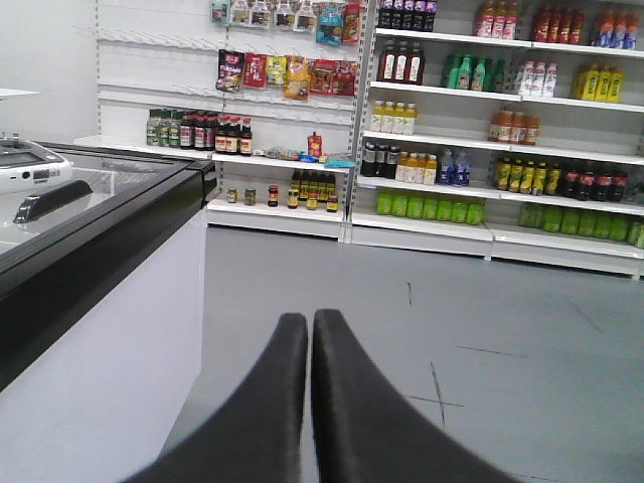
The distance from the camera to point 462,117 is 3.22 metres.
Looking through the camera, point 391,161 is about 3.13 metres away.
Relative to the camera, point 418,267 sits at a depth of 2.84 metres.
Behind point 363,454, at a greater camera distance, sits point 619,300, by 2.59 metres.
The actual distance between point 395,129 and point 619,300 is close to 1.52 metres.
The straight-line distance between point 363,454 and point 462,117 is 3.37 metres.
